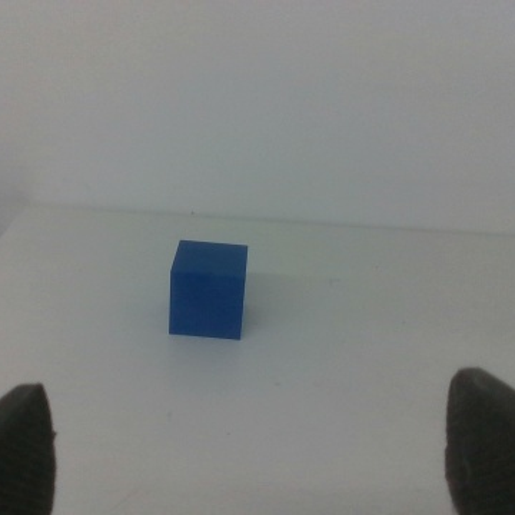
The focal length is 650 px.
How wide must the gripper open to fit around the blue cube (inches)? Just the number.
2.0
